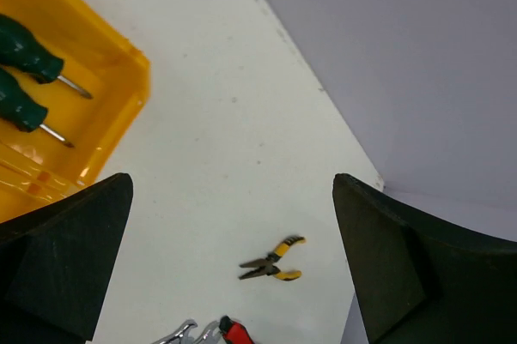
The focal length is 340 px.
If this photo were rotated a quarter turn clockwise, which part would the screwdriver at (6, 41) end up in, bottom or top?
top
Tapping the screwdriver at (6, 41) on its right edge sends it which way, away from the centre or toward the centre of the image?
away from the centre
